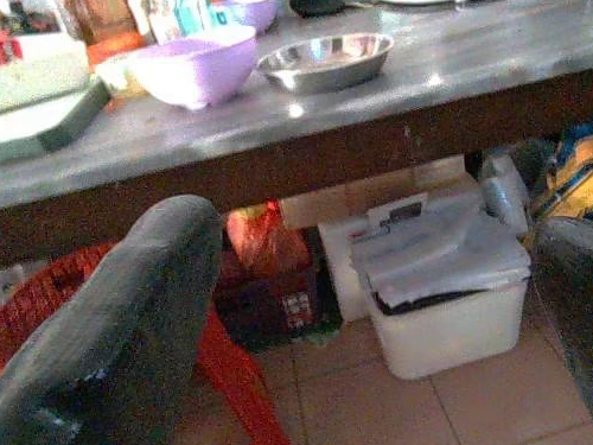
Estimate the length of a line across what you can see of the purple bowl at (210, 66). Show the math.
Physical span ≈ 12.5 cm
Edges: (142, 86), (255, 54)
Apparent span = √((255 - 142)² + (86 - 54)²) = 117 px
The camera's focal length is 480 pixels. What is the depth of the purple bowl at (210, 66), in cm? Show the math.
Depth = focal length · physical span / apparent span = 480 · 12.5 / 117 = 51.3 cm
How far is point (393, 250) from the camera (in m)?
0.99
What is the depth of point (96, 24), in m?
0.90
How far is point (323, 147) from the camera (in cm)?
48.9
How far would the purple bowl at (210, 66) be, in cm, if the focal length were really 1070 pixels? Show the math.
Depth = focal length · physical span / apparent span = 1070 · 12.5 / 117 = 114.3 cm
